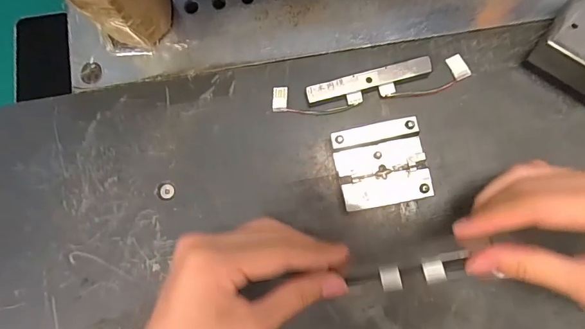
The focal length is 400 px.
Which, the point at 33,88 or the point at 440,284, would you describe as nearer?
the point at 440,284

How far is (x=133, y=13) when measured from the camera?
29.8 cm

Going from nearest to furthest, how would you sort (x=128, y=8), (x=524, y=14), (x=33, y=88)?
1. (x=128, y=8)
2. (x=524, y=14)
3. (x=33, y=88)

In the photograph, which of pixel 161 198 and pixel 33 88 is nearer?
pixel 161 198

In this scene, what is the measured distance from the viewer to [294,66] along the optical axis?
1.087 ft

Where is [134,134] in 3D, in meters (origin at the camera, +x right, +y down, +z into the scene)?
(-0.133, -0.025, 0.342)

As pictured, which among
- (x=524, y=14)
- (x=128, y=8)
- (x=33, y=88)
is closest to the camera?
(x=128, y=8)

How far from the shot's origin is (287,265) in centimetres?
22.6

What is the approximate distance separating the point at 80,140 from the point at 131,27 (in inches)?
4.27

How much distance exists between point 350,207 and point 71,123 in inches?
9.72

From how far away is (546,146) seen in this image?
1.006 feet

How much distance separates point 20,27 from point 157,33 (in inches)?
9.88

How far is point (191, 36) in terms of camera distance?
1.138ft

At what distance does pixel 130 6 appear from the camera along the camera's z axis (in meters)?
0.291

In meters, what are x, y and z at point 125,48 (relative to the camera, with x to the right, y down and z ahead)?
(-0.142, -0.099, 0.345)

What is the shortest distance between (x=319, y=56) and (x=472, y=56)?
12.1cm

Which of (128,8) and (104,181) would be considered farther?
(104,181)

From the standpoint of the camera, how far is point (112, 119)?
0.345 metres

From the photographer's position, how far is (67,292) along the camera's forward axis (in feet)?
1.089

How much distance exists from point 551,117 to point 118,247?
35.8 centimetres

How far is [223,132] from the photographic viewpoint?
332 millimetres

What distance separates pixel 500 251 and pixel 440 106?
131mm

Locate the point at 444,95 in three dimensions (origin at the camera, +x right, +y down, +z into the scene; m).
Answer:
(0.120, -0.055, 0.319)
